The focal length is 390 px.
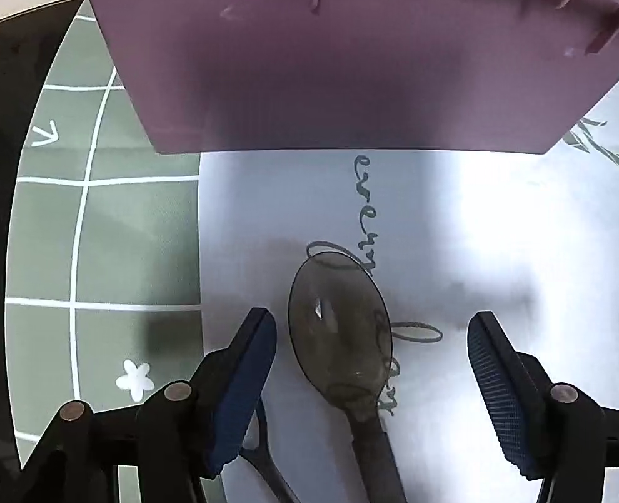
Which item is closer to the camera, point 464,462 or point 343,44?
point 343,44

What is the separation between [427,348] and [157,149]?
0.13m

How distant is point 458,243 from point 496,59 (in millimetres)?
72

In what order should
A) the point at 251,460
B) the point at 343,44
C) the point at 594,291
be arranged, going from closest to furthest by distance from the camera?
the point at 343,44 → the point at 251,460 → the point at 594,291

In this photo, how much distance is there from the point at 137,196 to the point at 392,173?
10.1cm

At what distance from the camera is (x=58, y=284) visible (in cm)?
12.0

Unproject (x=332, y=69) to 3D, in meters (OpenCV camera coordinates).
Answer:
(0.006, -0.054, 0.105)

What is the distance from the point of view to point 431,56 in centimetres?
9.9

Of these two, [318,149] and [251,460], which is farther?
[318,149]

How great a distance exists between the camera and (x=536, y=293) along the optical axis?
0.14 meters

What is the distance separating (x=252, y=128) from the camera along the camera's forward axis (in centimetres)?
13.3

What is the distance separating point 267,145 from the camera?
144 mm

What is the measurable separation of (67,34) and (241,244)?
0.15 metres

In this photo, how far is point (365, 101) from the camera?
120 millimetres

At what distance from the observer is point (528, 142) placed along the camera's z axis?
14.7 cm

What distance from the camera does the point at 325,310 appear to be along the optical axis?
132mm

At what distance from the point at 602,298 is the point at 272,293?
146 millimetres

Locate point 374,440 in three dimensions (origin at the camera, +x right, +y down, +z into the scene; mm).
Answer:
(20, 66, 121)

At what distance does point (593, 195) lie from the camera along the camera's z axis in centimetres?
15.3

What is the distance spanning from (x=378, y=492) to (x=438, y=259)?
9.0 centimetres

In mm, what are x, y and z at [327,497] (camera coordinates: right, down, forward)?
(3, 85, 114)

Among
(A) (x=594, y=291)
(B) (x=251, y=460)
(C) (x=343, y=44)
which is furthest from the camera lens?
(A) (x=594, y=291)

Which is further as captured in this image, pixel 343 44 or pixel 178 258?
pixel 178 258
